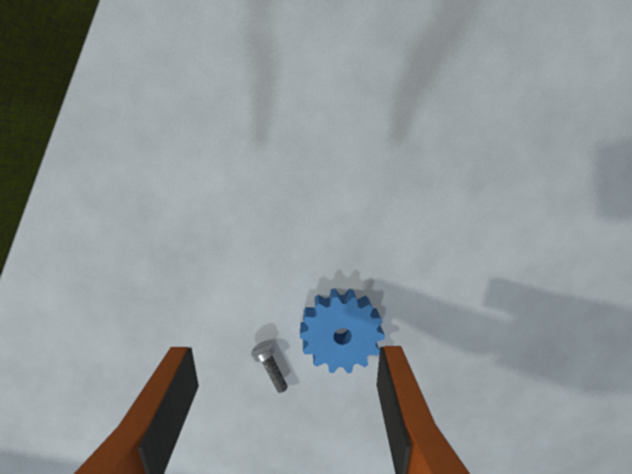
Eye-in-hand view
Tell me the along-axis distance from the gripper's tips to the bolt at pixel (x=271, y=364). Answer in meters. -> I'd say 0.073 meters.
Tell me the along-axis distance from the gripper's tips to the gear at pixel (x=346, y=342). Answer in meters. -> I'd say 0.075 meters.
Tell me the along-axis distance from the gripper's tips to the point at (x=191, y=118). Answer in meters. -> I'd say 0.108 meters.
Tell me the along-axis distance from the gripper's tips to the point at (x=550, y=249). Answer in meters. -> I'd say 0.100 meters.
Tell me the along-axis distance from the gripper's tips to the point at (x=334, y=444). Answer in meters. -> I'd say 0.072 meters.
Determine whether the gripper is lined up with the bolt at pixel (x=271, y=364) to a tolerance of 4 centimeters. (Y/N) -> N
